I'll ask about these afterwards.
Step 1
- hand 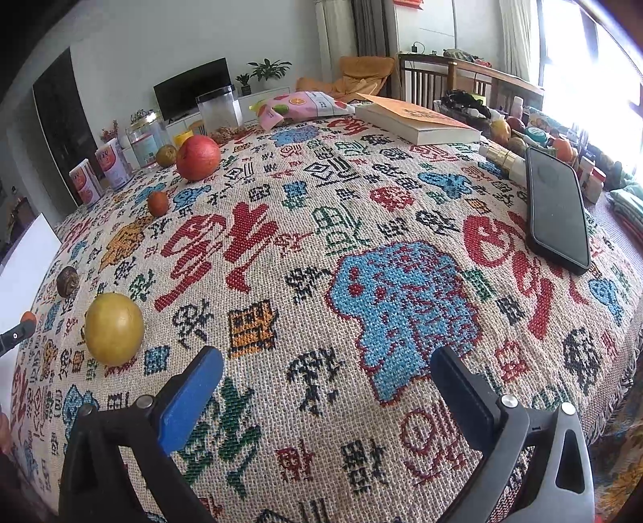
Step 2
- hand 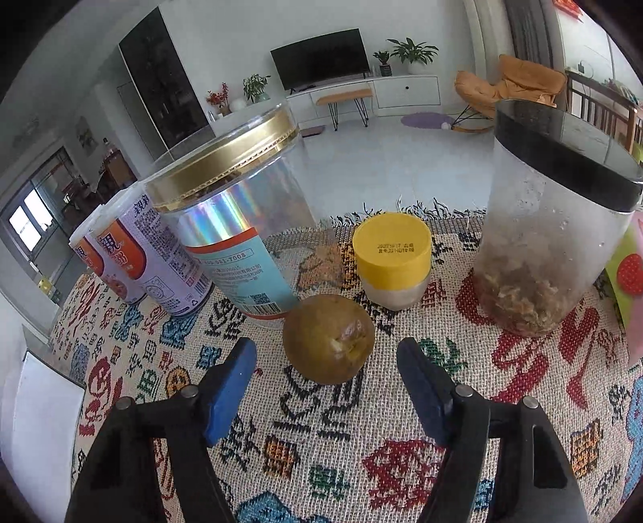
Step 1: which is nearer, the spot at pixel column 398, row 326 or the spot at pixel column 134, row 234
The spot at pixel column 398, row 326

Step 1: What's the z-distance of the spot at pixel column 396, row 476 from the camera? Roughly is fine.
0.08 m

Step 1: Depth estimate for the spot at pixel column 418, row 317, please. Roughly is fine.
0.14 m

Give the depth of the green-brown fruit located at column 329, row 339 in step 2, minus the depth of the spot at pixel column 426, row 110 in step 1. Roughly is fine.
-0.26 m

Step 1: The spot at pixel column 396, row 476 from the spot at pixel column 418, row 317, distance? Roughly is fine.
0.09 m

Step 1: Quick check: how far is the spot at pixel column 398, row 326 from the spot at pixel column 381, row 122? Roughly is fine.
0.37 m

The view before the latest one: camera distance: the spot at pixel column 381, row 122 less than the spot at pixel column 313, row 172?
No

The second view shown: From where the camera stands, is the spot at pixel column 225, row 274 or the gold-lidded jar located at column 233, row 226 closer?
The gold-lidded jar located at column 233, row 226

